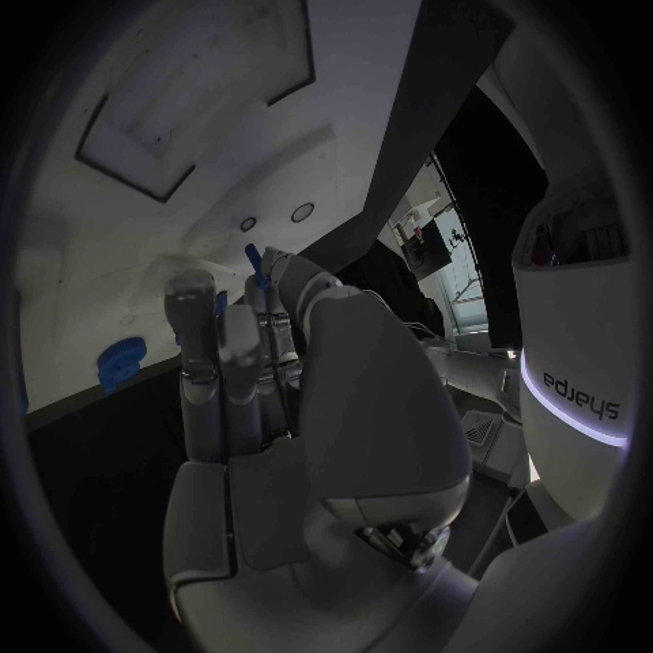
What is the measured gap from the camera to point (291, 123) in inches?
2.50

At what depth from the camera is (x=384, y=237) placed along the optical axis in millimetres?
1529

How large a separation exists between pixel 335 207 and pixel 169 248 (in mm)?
156

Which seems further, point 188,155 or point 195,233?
point 195,233

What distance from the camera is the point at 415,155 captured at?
6.22 inches

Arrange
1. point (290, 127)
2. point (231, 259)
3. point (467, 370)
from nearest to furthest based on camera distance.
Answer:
1. point (290, 127)
2. point (231, 259)
3. point (467, 370)

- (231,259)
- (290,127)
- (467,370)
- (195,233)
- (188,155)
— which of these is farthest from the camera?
(467,370)

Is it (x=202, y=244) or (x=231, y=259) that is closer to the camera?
(x=202, y=244)

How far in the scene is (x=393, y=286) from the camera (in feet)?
4.686

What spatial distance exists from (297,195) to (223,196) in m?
0.056

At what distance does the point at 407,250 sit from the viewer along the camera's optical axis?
63.94 inches

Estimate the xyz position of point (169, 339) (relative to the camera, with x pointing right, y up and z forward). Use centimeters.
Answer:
(-20.3, -1.4, 19.6)

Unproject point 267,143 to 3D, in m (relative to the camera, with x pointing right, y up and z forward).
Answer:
(-0.025, 0.068, 0.068)

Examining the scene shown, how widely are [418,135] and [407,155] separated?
0.029 metres

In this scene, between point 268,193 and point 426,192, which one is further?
point 426,192

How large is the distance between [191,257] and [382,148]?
16.4 centimetres

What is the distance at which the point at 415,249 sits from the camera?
1.594 metres

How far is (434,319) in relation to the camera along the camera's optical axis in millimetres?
1563

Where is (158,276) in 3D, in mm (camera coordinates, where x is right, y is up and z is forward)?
(-113, 27, 96)

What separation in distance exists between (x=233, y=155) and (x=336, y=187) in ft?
0.334

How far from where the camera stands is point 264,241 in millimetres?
157

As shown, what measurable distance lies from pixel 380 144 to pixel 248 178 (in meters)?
0.104

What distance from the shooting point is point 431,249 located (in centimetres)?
145.9
